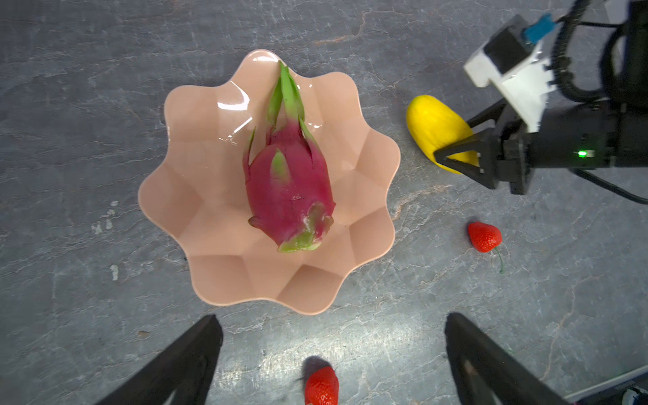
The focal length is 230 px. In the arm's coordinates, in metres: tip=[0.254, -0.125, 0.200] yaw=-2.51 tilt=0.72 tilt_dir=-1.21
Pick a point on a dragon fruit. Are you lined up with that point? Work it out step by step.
Dragon fruit: at (287, 189)
Spot straight below the gripper: (292, 287)
Error right in the picture ≈ -0.011 m
Error up in the picture ≈ 0.082 m
Picture right, in the arm's axes = (cos(yaw), sin(yaw)) = (cos(-2.51), sin(-2.51)) = (-0.807, -0.590)
Picture up, in the arm's axes = (-sin(yaw), cos(yaw)) = (0.590, -0.807)
Move = error right · picture right + error up · picture up = -0.011 · (-0.807, -0.590) + 0.082 · (0.590, -0.807) = (0.057, -0.060) m
Goal = tip + move = (0.254, -0.125) + (0.057, -0.060) = (0.311, -0.185) m
Distance to move = √(0.057² + (-0.060)²) = 0.083 m
Lined up (within 0.02 m)? 0.083 ≥ 0.02, so no
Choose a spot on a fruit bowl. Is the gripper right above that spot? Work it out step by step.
Fruit bowl: at (210, 267)
Spot straight below the gripper: (292, 287)
Error right in the picture ≈ -0.077 m
Error up in the picture ≈ 0.019 m
Picture right, in the arm's axes = (cos(yaw), sin(yaw)) = (cos(-2.51), sin(-2.51)) = (-0.807, -0.590)
Picture up, in the arm's axes = (-sin(yaw), cos(yaw)) = (0.590, -0.807)
Move = error right · picture right + error up · picture up = -0.077 · (-0.807, -0.590) + 0.019 · (0.590, -0.807) = (0.073, 0.030) m
Goal = tip + move = (0.254, -0.125) + (0.073, 0.030) = (0.327, -0.095) m
Distance to move = √(0.073² + 0.030²) = 0.079 m
Lined up (within 0.02 m)? 0.079 ≥ 0.02, so no
